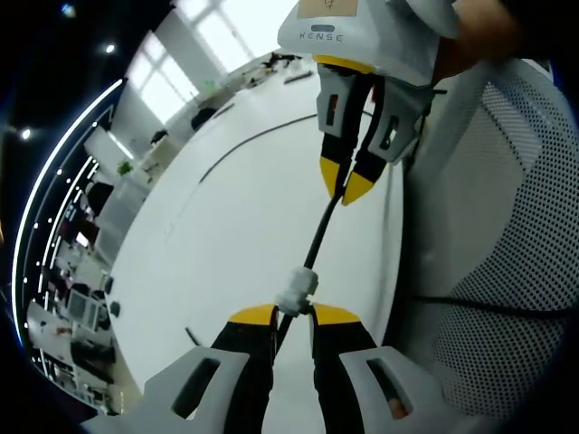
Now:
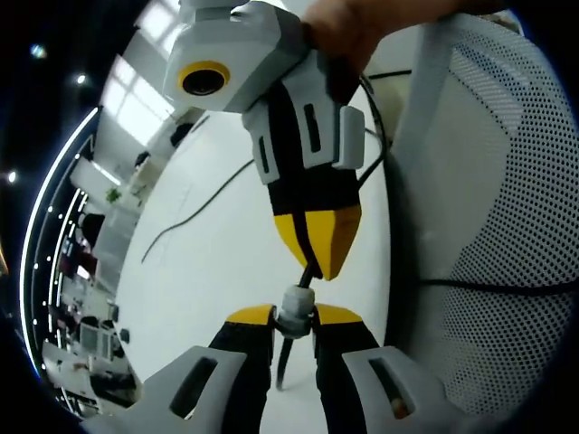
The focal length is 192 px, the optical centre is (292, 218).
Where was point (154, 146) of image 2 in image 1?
[173, 125]
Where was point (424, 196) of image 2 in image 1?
[436, 218]
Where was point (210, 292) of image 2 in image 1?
[212, 278]
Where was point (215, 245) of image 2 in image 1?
[225, 233]
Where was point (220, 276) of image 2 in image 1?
[225, 263]
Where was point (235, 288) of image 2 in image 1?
[239, 278]
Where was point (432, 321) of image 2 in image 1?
[427, 336]
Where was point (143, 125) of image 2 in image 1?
[165, 103]
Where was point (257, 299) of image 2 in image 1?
[260, 292]
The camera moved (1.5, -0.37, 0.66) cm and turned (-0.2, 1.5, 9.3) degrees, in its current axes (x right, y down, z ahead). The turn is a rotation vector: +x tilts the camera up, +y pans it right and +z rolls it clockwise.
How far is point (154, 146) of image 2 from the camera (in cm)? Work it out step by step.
Match in image 1: (173, 125)
Lens distortion: too large to triangulate
Depth ~ 121.1 cm
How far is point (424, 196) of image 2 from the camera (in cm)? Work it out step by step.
Match in image 1: (436, 218)
Lens distortion: too large to triangulate
Depth ~ 18.0 cm
